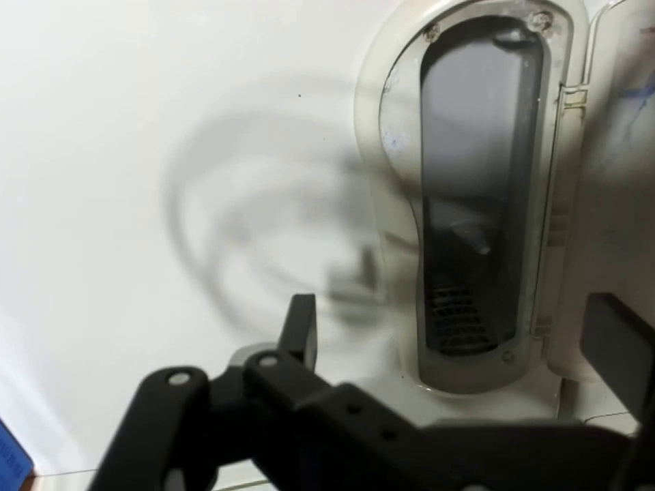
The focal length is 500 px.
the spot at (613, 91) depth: 29.5 cm
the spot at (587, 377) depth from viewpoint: 40.1 cm
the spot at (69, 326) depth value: 39.2 cm
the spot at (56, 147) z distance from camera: 31.5 cm
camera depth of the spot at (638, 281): 36.7 cm
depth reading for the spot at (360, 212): 33.6 cm
